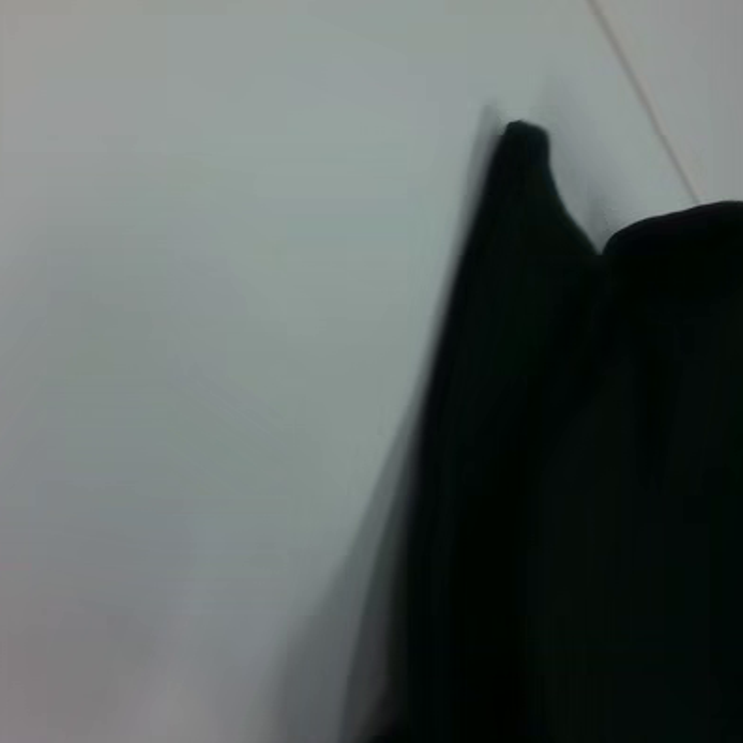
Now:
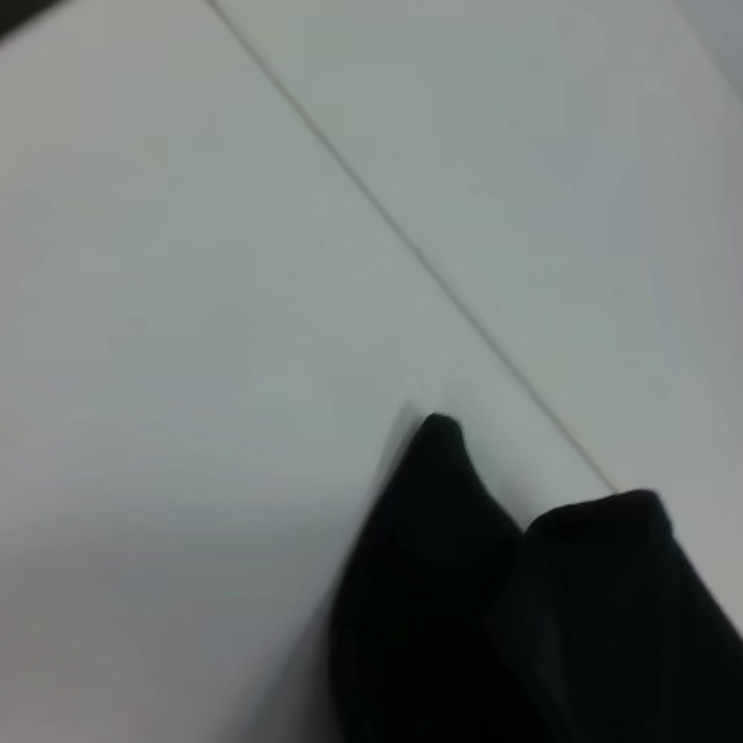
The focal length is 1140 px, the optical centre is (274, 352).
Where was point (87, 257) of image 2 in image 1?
out of view
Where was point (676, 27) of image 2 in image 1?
out of view
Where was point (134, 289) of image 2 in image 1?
out of view
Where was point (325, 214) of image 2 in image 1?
out of view
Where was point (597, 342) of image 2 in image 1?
out of view
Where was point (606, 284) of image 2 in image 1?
out of view
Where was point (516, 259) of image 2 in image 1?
out of view
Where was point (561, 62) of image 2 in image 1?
out of view
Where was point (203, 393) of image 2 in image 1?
out of view
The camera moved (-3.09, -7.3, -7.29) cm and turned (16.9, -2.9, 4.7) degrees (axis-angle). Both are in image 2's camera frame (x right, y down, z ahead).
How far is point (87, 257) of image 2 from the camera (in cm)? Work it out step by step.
Match in image 1: out of view, so can't triangulate
Depth ~ 27.6 cm
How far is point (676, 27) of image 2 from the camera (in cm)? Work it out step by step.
Match in image 1: out of view, so can't triangulate
Depth ~ 85.7 cm
